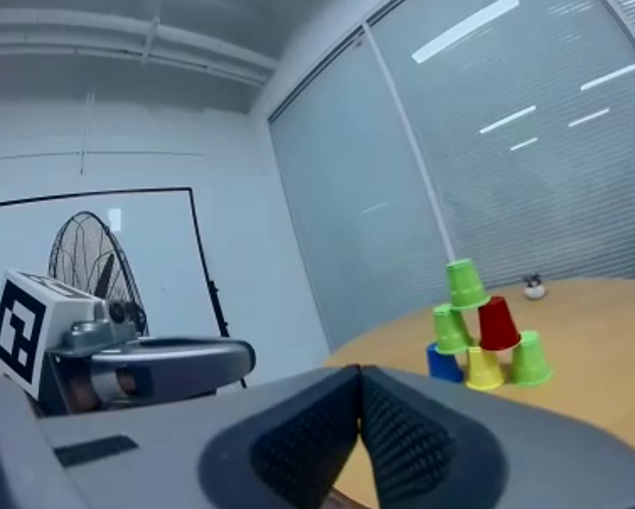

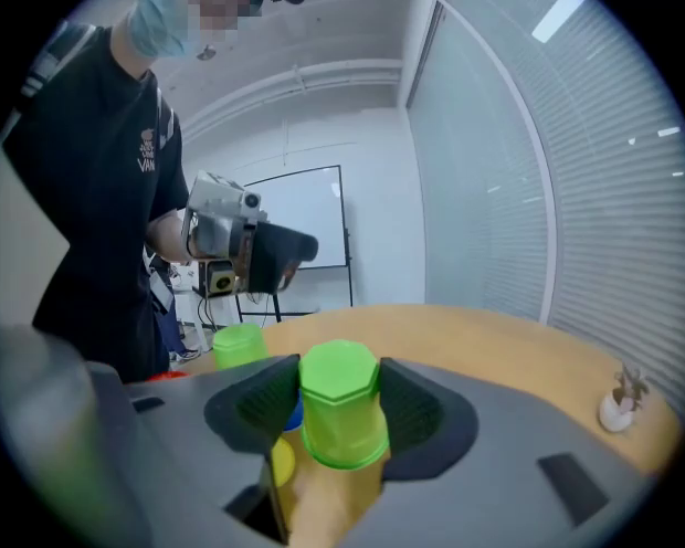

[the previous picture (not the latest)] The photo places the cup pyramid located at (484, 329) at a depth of 14 in.
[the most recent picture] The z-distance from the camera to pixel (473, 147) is 22 in.
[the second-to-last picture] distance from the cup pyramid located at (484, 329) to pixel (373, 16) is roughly 67 in
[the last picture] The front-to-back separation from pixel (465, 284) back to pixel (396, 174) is 24 in.
